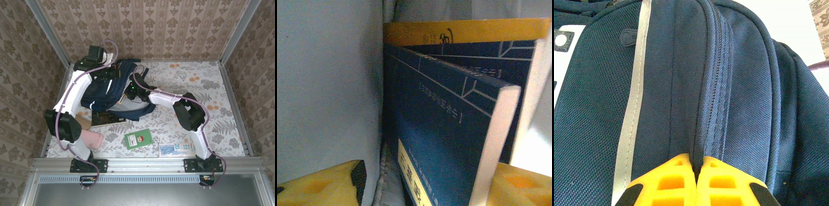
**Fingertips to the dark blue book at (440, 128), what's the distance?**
27 millimeters

